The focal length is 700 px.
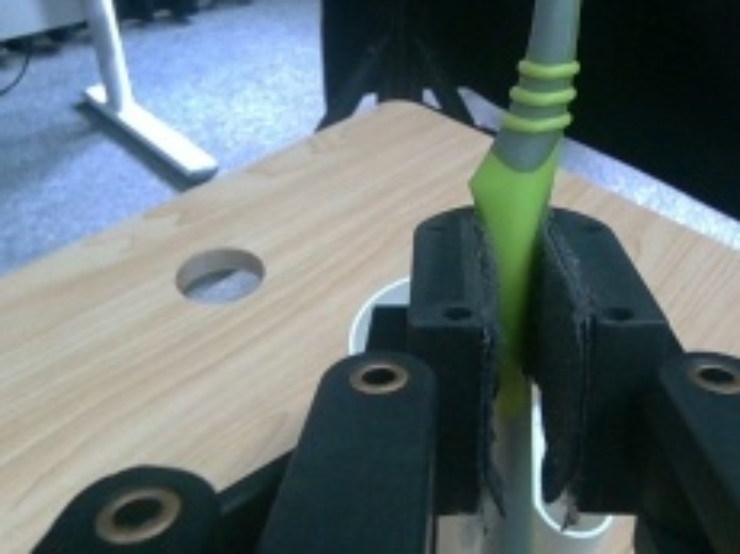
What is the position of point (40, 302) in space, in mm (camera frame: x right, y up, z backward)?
(-177, -13, -396)

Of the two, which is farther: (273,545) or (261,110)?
(261,110)

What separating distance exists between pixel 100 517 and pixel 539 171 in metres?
0.067

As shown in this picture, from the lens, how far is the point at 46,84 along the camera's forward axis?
1.919m

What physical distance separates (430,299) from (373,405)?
18 millimetres

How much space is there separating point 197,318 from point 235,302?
2.3 centimetres

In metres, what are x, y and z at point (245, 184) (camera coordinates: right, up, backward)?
(-0.084, 0.064, -0.486)

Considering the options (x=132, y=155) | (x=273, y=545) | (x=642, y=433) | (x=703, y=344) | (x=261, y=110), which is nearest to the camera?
(x=273, y=545)

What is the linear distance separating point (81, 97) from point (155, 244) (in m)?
1.603

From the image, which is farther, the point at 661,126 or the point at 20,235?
the point at 20,235

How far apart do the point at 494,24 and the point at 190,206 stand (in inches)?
46.26

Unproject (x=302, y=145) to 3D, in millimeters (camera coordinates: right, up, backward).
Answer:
(-49, 99, -527)

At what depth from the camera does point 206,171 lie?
156.4 cm

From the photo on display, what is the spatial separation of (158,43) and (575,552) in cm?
222.1

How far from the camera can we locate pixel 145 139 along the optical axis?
64.07 inches

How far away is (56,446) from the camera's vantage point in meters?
0.325

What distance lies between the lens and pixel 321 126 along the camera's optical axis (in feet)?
4.963

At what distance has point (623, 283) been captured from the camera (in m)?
0.084

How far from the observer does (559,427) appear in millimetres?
85

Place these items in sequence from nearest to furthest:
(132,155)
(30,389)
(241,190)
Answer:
(30,389)
(241,190)
(132,155)

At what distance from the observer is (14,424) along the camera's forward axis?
0.334 m

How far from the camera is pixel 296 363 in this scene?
36.3 cm

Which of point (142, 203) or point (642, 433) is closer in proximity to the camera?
point (642, 433)
